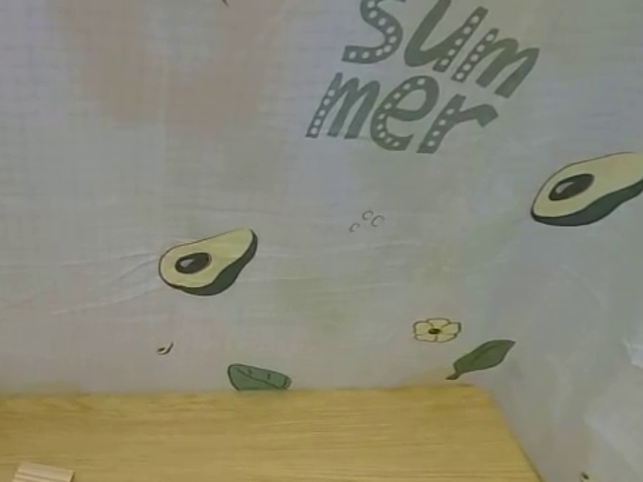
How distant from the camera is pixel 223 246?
1.957ft

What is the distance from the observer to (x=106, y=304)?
626 millimetres

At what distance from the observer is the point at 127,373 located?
2.358 feet

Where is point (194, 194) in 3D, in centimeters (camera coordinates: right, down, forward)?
(-11.1, -4.6, 55.1)

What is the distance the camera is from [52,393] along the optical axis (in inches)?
28.67

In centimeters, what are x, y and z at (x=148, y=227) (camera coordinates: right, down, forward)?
(-15.8, -1.5, 56.9)

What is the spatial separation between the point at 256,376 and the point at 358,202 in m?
0.303

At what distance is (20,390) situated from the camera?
0.714 m

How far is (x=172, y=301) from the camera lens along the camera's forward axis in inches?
25.34

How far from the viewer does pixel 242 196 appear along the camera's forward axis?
56.6 centimetres

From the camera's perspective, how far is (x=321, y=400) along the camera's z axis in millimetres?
822

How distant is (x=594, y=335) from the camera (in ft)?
2.274

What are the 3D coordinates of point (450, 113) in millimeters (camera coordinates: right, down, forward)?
(101, -114, 572)
